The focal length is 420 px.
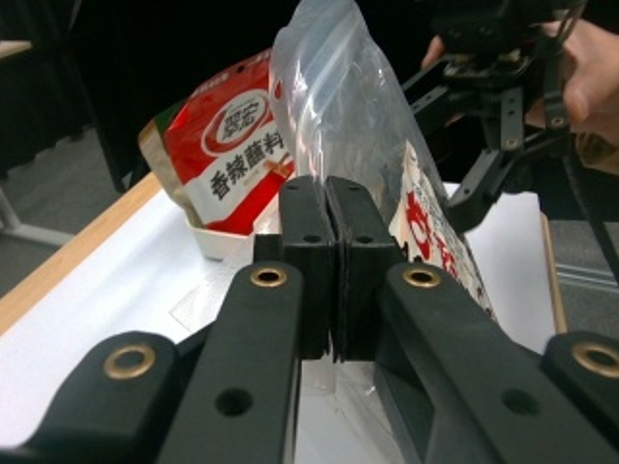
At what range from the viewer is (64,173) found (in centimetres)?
216.3

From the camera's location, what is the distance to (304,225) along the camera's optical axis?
0.091m

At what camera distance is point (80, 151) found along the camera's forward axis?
2.372 m

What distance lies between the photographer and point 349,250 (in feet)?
0.274

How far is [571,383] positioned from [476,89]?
234mm

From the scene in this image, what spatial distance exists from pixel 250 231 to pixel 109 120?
1.188 meters

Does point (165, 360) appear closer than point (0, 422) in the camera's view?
Yes

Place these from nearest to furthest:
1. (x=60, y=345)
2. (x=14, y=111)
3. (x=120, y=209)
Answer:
(x=60, y=345)
(x=120, y=209)
(x=14, y=111)

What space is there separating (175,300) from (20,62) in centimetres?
106.4

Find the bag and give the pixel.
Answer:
(345, 116)

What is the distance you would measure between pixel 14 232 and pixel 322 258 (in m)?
2.019

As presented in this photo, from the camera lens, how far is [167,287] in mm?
450

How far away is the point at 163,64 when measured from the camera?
1298mm

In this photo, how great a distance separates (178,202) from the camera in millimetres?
428

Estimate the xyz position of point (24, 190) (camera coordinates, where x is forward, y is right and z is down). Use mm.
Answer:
(2037, -1434, -209)

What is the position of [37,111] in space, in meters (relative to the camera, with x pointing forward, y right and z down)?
(2.210, -1.480, -0.658)

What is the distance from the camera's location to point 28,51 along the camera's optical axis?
3.641 ft

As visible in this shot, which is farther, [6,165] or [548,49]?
[6,165]
